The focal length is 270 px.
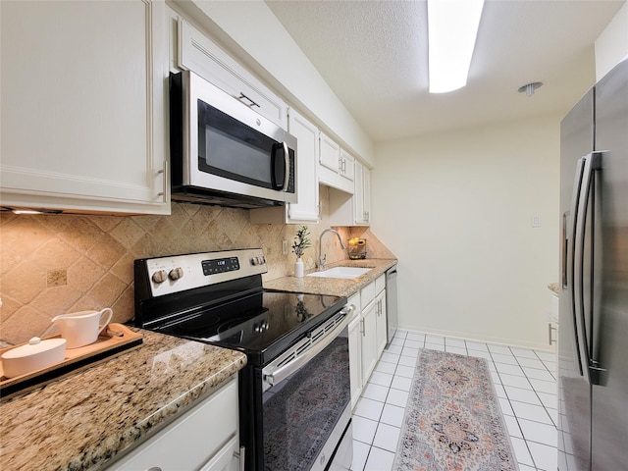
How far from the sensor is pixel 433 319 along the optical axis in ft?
10.6

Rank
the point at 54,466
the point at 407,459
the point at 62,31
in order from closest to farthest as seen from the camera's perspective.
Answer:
the point at 54,466
the point at 62,31
the point at 407,459

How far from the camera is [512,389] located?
210 cm

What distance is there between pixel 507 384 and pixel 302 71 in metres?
2.80

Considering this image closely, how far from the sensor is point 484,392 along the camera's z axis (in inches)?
80.0

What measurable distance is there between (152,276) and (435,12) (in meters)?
1.84

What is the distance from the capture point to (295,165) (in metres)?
1.60

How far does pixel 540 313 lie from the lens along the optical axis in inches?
109

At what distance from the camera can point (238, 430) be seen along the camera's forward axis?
781 mm

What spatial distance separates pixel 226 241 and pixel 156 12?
1.03 metres

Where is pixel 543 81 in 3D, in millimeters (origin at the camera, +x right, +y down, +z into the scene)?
(1774, -1189, 2104)

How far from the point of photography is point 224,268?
142cm

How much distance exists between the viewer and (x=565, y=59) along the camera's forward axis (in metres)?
1.82

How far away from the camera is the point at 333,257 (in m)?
3.06

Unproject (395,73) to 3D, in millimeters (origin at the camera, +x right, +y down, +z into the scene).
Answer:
(598, -1186, 1983)

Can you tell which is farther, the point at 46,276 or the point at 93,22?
the point at 46,276

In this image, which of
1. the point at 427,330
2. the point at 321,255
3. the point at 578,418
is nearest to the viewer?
the point at 578,418

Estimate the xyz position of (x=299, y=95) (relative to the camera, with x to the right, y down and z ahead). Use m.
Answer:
(-0.09, -0.87, 1.69)

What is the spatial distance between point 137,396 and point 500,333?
3433mm

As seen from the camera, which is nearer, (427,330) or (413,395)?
(413,395)

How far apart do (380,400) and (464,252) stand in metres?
1.93

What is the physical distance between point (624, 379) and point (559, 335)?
0.51m

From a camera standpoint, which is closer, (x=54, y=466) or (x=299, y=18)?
(x=54, y=466)
